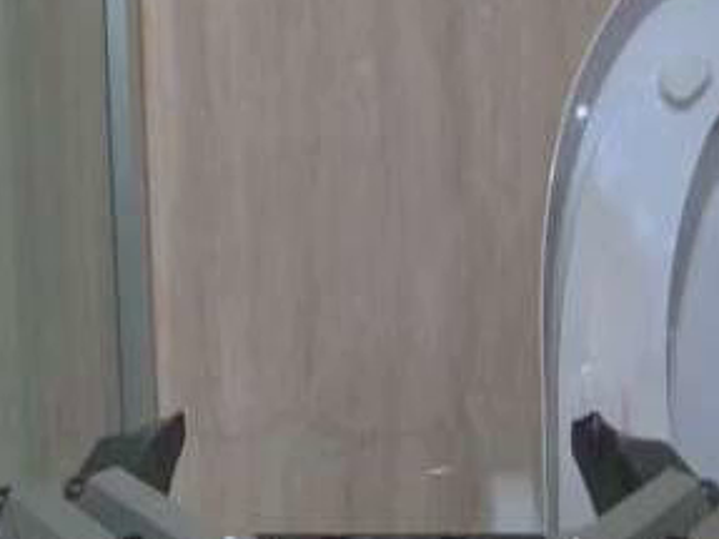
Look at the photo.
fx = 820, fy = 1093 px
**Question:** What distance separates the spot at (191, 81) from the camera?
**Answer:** That's 903 mm.

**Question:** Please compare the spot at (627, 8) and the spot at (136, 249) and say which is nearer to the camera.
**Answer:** The spot at (627, 8) is nearer the lens.

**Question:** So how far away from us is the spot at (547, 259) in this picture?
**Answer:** 630 mm.

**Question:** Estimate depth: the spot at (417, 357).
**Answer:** I'd estimate 912 mm.

